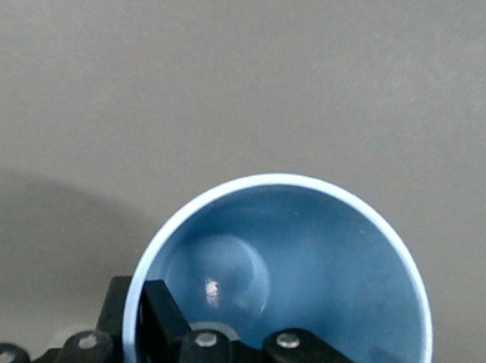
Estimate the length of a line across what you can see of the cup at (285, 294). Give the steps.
Physical span ≈ 8.5 cm
Opposite edges: (126, 311), (421, 281)
Span in pixels = sqrt((421 - 126)^2 + (311 - 281)^2) = 297 px
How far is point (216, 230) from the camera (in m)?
0.214
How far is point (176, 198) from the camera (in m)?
0.284
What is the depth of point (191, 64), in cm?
28.0
